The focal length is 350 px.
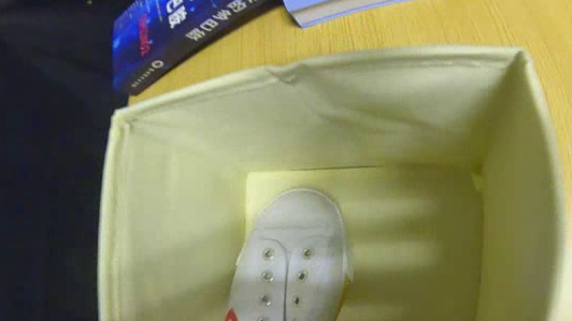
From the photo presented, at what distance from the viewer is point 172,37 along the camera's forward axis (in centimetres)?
36.7

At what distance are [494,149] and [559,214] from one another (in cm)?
10.7

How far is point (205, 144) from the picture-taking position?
0.719 ft

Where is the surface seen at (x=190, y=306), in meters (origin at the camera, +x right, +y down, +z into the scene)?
(-0.064, 0.111, 0.211)

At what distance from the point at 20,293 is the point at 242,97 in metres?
0.74

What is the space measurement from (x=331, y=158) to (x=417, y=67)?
13.9cm

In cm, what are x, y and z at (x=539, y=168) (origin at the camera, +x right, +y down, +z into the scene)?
(9.5, -0.3, 10.8)

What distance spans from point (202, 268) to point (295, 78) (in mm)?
165

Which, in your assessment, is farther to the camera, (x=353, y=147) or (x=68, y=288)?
(x=68, y=288)

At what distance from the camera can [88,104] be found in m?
0.75

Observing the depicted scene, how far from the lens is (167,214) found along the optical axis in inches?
8.10

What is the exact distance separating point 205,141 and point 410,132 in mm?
121

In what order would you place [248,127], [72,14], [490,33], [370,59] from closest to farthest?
[370,59], [248,127], [490,33], [72,14]

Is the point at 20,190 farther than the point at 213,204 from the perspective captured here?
Yes

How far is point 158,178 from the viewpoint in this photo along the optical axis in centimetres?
20.3

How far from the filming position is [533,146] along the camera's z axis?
112 mm

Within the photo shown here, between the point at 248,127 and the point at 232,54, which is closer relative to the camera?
the point at 248,127

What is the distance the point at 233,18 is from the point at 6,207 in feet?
2.04

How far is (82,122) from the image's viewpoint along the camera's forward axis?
73.2cm

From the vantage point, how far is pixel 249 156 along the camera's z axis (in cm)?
25.2

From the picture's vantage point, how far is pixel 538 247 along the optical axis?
10.6 cm

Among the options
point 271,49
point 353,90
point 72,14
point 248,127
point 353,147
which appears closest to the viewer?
point 353,90

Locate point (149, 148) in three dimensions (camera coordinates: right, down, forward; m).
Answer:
(-0.079, -0.011, 0.198)
